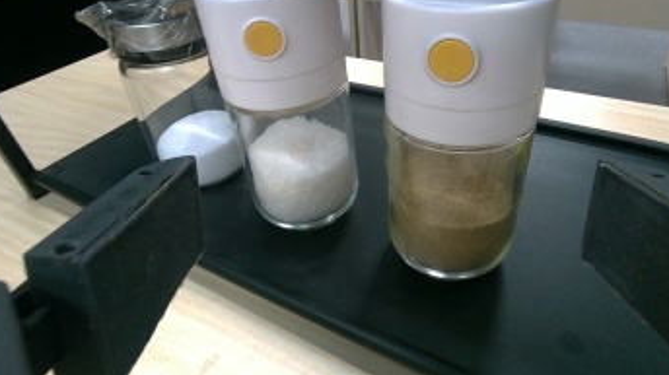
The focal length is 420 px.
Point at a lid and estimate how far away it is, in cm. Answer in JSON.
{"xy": [469, 10], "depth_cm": 12.4}
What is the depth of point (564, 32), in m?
2.185
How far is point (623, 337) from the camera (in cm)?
17.4
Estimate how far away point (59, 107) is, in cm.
39.6
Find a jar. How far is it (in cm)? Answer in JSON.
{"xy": [267, 0], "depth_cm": 15.5}
